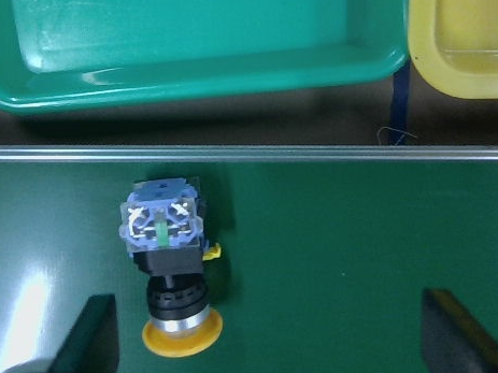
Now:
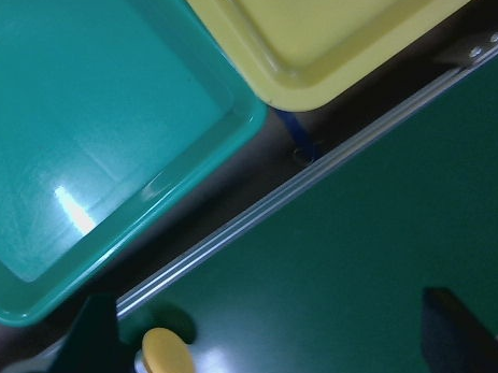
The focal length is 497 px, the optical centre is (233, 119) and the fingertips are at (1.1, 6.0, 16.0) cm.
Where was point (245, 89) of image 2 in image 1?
[396, 32]
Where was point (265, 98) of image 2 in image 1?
[413, 51]
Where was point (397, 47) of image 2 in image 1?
out of view
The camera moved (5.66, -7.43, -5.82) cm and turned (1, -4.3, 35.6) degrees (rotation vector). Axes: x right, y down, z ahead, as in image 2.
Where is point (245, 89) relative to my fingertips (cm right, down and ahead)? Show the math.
Same point in image 1: (396, 32)
Lens distortion: small
Corrected for the turn = (396, 32) rotated by (-1, 4.3, -35.6) degrees = (354, -53)
Shift in y = -53 - 89 = -142 px
Pixels from centre = -53 - 119 = -172 px
Depth = (focal length · move down - pixels from centre · move ahead) / shift = (497 · (-7.43) - (-172) · (-5.82)) / (-142) = (-3692.71 - 1001.04) / (-142) = -4693.75 / (-142) = 33.1 cm
Right of the camera = (x - centre x) · depth / focal length = (245 - 233) · 33.1 / 497 = 0.8 cm
Down from the camera = (y - centre y) · depth / focal length = (89 - 119) · 33.1 / 497 = -2.0 cm
Offset = (right, down, depth) - fingertips = (0.8, -2.0, 33.1) - (1.1, 6.0, 16.0) = (-0.3, -8.0, 17.1) cm
If I closed now, would that point be between the fingertips? no
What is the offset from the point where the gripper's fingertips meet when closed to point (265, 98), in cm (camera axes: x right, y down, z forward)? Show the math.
Same point in image 1: (413, 51)
Lens distortion: small
Corrected for the turn = (413, 51) rotated by (-1, 4.3, -35.6) degrees = (380, -48)
Shift in y = -48 - 98 = -146 px
Pixels from centre = -48 - 119 = -167 px
Depth = (focal length · move down - pixels from centre · move ahead) / shift = (497 · (-7.43) - (-167) · (-5.82)) / (-146) = (-3692.71 - 971.94) / (-146) = -4664.65 / (-146) = 31.9 cm
Right of the camera = (x - centre x) · depth / focal length = (265 - 233) · 31.9 / 497 = 2.1 cm
Down from the camera = (y - centre y) · depth / focal length = (98 - 119) · 31.9 / 497 = -1.3 cm
Offset = (right, down, depth) - fingertips = (2.1, -1.3, 31.9) - (1.1, 6.0, 16.0) = (1.0, -7.3, 15.9) cm
If I closed now, would that point be between the fingertips? no
